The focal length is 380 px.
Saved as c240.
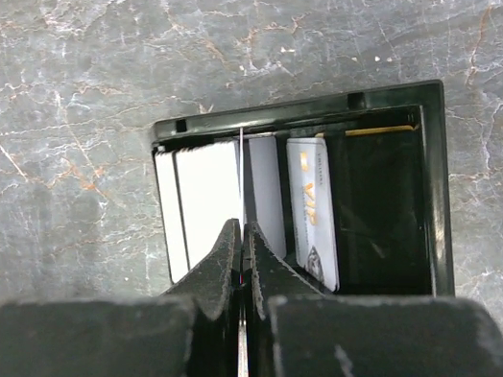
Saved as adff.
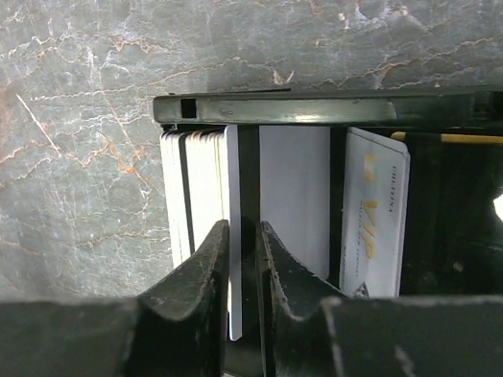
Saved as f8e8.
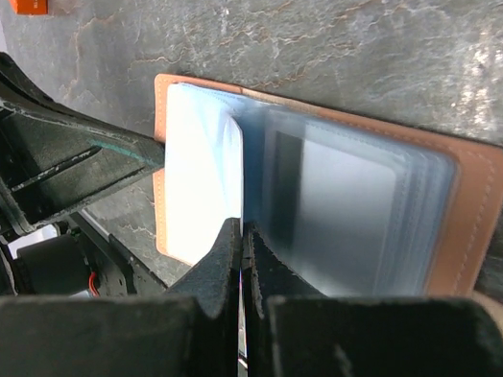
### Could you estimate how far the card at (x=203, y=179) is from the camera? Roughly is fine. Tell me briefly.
Close to 183 mm.

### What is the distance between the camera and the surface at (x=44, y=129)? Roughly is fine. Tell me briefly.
I'd say 193 mm.

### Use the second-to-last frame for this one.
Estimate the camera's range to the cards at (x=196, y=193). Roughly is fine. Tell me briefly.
About 156 mm.

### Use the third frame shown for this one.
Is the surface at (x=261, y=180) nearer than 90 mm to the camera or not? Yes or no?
no

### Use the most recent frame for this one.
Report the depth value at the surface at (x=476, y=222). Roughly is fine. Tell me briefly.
About 100 mm from the camera.

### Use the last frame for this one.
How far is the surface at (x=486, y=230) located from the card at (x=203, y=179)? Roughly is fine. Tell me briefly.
Looks like 121 mm.

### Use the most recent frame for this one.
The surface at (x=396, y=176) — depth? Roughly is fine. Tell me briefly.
Close to 111 mm.

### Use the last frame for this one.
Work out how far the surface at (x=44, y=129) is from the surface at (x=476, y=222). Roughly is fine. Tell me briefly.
Around 196 mm, point to point.

